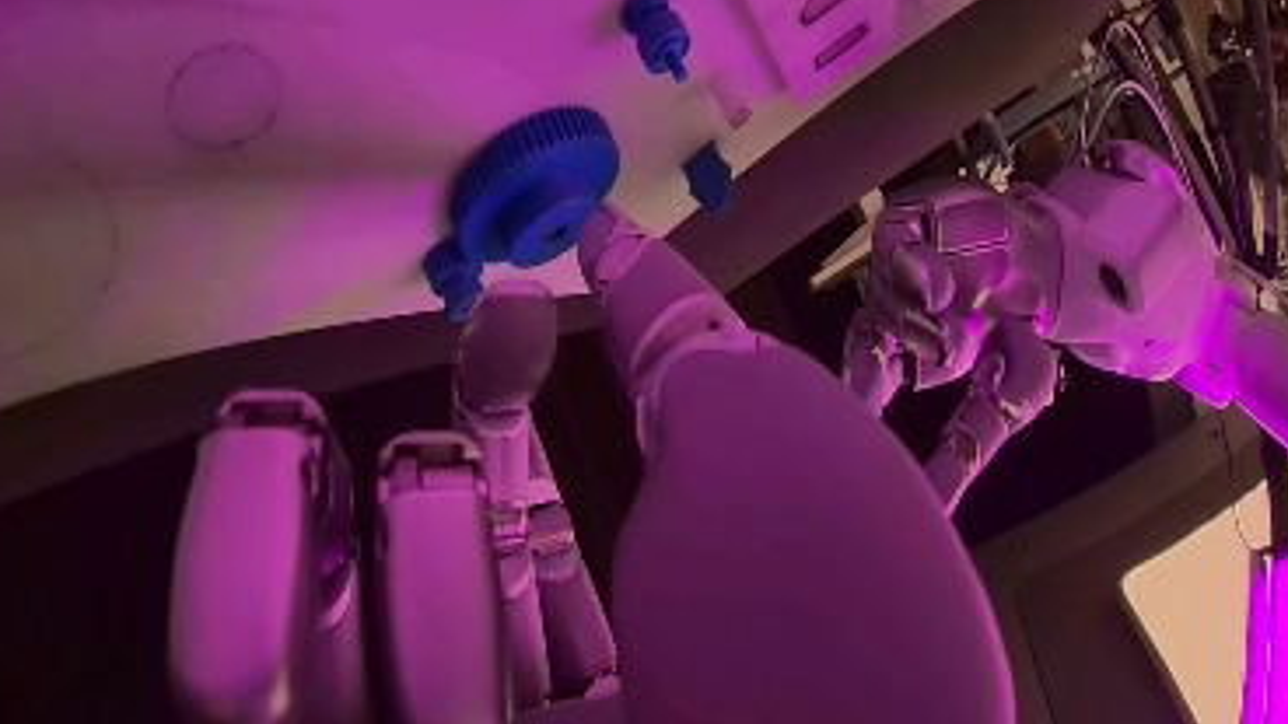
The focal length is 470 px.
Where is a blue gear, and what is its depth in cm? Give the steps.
Pixel: (533, 190)
Endpoints: (468, 254), (601, 120)
Apparent size = √((601 − 468)² + (254 − 120)²) = 189 px
Real size ≈ 5.5 cm
Distance = focal length × real size / apparent size = 470 × 5.5 / 189 = 13.7 cm
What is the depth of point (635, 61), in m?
0.126
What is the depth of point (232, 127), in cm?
6.7
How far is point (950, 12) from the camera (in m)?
0.169
